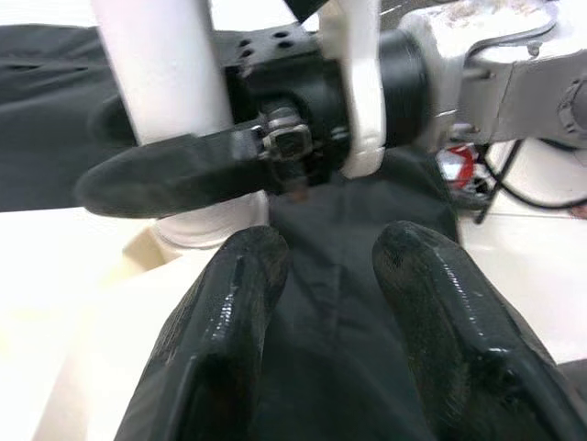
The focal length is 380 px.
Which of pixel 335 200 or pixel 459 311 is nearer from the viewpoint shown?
pixel 459 311

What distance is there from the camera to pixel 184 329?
6.0cm

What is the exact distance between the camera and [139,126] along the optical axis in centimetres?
12.7

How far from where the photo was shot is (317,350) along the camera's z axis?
0.186 m

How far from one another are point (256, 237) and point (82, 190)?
0.073 m

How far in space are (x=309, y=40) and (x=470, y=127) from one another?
0.237ft

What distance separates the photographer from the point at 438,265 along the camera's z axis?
2.71 inches

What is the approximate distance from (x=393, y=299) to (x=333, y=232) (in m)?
0.153

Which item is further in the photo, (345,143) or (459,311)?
(345,143)

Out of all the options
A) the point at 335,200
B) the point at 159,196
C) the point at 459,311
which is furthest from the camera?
the point at 335,200

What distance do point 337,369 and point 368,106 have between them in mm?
123

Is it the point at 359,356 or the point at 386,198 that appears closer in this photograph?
the point at 359,356

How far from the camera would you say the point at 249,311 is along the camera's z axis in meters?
0.064

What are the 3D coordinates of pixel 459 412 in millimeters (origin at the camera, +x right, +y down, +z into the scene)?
(27, 31, 61)

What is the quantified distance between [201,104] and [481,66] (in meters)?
0.098

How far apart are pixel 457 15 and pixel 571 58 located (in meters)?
0.042

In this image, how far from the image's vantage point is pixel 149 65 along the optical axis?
0.116 meters

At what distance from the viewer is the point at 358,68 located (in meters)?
0.117

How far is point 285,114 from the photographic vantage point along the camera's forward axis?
11.6 cm

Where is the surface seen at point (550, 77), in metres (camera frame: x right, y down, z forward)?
(0.091, -0.051, 0.133)

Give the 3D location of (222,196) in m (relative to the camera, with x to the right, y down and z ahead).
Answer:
(-0.025, -0.008, 0.124)

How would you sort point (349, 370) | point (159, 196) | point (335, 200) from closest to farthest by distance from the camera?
point (159, 196), point (349, 370), point (335, 200)

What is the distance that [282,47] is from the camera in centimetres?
12.6
